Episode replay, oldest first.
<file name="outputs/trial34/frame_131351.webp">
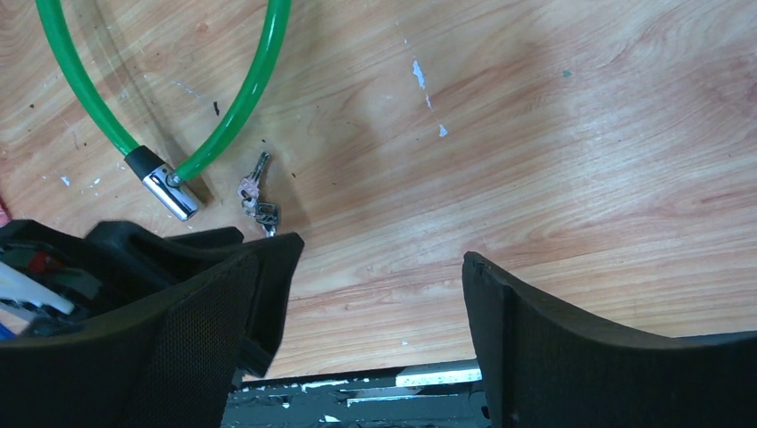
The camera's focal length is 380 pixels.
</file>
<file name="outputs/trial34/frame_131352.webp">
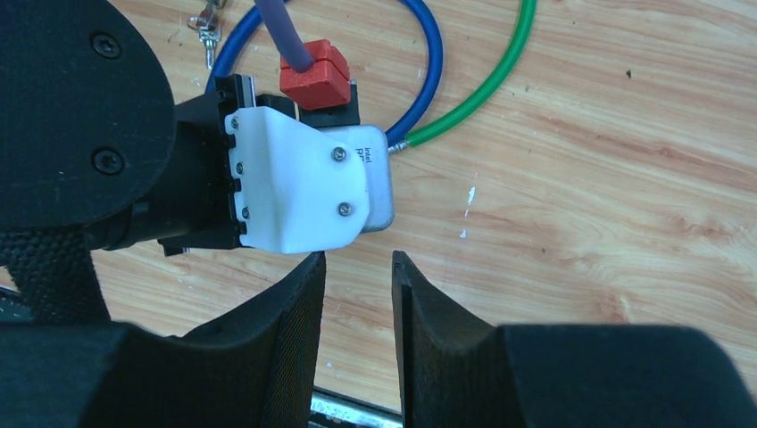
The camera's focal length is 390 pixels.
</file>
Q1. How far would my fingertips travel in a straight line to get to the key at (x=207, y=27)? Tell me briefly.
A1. The distance from the fingertips to the key at (x=207, y=27) is 29.0 centimetres.

